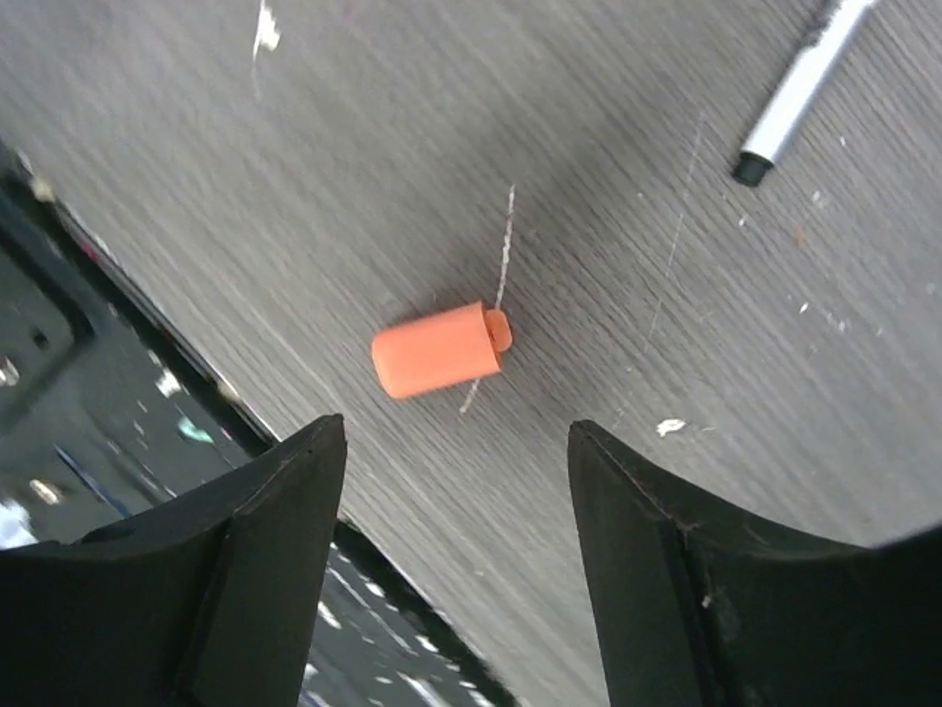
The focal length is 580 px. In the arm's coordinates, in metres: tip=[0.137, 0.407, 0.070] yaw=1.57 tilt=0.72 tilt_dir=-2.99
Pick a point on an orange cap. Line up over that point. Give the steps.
Orange cap: at (439, 352)
Spot straight below the gripper: (479, 384)
Offset right in the image ≈ -0.011 m
Offset up in the image ≈ 0.014 m
Image right, in the arm's axes = (cos(yaw), sin(yaw)) = (cos(1.57), sin(1.57)) = (0.001, 1.000)
Image up, in the arm's axes = (-sin(yaw), cos(yaw)) = (-1.000, 0.001)
Move = offset right × image right + offset up × image up = -0.011 × (0.001, 1.000) + 0.014 × (-1.000, 0.001) = (-0.014, -0.011) m
New position = tip + move = (0.137, 0.407) + (-0.014, -0.011) = (0.123, 0.396) m
Distance to move = √((-0.014)² + (-0.011)²) = 0.018 m
Lined up before moving (within 0.02 m)? 0.018 < 0.02, so yes
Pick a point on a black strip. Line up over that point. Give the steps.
Black strip: at (152, 314)
Spot straight below the gripper: (479, 384)
Offset right in the image ≈ -0.124 m
Offset up in the image ≈ 0.025 m
Image right, in the arm's axes = (cos(yaw), sin(yaw)) = (cos(1.57), sin(1.57)) = (0.001, 1.000)
Image up, in the arm's axes = (-sin(yaw), cos(yaw)) = (-1.000, 0.001)
Move = offset right × image right + offset up × image up = -0.124 × (0.001, 1.000) + 0.025 × (-1.000, 0.001) = (-0.025, -0.124) m
New position = tip + move = (0.137, 0.407) + (-0.025, -0.124) = (0.112, 0.283) m
Distance to move = √((-0.025)² + (-0.124)²) = 0.126 m
Lined up before moving (within 0.02 m)? 0.126 ≥ 0.02, so no
